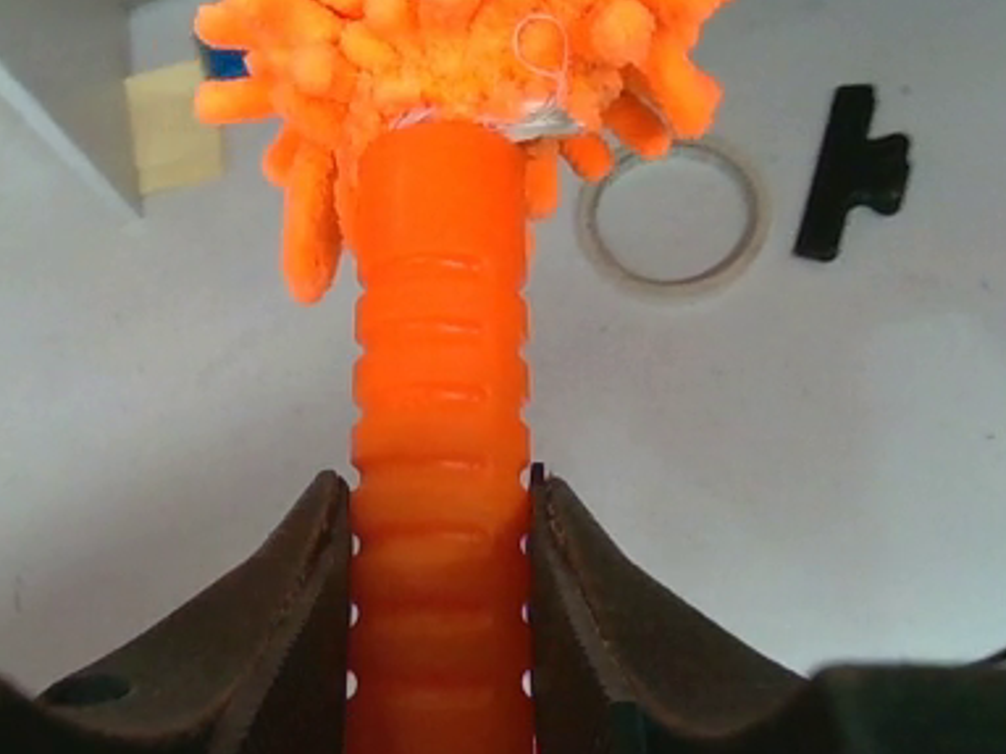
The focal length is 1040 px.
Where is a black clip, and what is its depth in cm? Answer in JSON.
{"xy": [862, 172], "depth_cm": 49.9}
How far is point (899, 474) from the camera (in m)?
0.456
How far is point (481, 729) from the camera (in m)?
0.126
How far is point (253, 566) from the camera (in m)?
0.106
